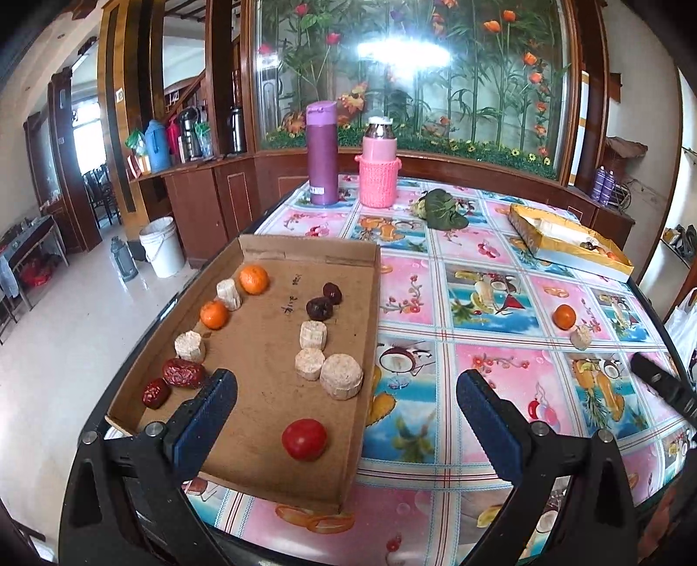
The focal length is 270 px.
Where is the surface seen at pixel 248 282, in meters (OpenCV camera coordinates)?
(-0.114, -0.012, 0.295)

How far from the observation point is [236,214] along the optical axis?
4.810ft

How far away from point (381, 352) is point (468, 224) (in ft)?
1.212

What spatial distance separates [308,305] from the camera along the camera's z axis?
0.892 ft

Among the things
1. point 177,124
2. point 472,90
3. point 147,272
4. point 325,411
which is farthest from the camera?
point 147,272

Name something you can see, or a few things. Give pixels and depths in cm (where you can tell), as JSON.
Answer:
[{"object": "red tomato", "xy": [304, 439], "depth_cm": 15.7}, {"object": "yellow box", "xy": [566, 237]}, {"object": "pink knitted sleeve", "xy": [377, 167], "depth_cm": 47.0}, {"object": "brown cardboard tray", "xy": [262, 343], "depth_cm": 25.3}, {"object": "purple flask", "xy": [322, 153], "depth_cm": 47.9}]

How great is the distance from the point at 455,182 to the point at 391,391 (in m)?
1.314

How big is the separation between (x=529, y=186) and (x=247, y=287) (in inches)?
59.16

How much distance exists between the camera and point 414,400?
0.684 feet

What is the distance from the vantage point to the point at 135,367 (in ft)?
0.595

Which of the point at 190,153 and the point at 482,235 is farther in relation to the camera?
the point at 190,153

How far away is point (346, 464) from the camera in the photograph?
165mm

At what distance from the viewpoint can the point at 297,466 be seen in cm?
16.2

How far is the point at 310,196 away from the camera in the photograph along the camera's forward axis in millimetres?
554

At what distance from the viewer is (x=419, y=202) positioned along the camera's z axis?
0.476 m

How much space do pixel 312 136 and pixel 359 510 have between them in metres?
0.561

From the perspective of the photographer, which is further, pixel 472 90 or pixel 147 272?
pixel 147 272

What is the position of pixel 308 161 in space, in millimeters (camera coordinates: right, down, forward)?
(-80, -272, 502)
